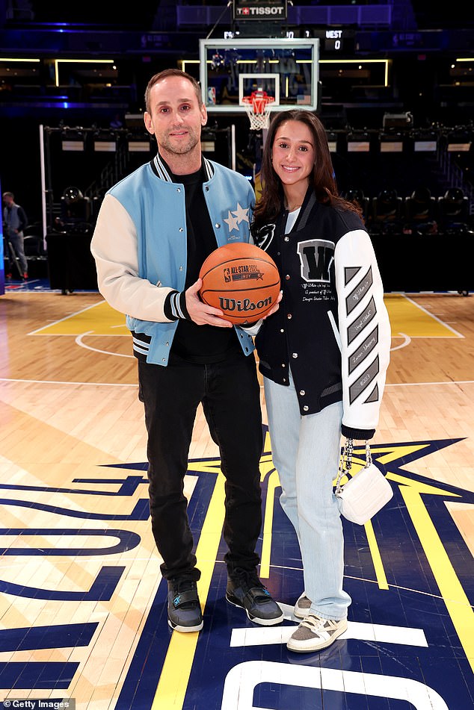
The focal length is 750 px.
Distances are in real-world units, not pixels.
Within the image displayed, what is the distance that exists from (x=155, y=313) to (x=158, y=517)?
74 cm

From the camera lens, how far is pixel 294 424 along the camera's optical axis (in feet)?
8.40

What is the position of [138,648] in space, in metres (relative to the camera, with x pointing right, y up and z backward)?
(-0.33, -0.97, -2.48)

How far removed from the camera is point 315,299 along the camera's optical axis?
95.7 inches

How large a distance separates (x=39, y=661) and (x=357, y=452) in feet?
8.33

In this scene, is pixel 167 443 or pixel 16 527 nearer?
pixel 167 443

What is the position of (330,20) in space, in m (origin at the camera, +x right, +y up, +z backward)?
(2.48, 8.92, -19.95)

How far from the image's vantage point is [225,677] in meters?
2.30

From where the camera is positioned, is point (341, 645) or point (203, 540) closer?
point (341, 645)

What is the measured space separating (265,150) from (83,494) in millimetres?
2142

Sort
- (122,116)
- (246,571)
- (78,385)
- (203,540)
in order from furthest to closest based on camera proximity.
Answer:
(122,116) → (78,385) → (203,540) → (246,571)

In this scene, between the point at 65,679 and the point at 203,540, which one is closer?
the point at 65,679

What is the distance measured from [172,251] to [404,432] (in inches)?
110

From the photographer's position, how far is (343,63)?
20.6 metres

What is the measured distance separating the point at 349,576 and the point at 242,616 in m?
0.52

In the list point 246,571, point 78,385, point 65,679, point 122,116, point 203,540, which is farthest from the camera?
point 122,116

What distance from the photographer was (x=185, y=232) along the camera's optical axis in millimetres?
2553

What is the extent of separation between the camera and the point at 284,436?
8.47 ft

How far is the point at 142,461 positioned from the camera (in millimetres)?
4332

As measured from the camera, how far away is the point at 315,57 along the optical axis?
447 inches

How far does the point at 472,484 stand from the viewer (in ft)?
13.0

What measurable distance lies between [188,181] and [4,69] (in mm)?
20238

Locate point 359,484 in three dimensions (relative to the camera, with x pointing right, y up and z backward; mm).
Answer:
(398, -421, -2441)
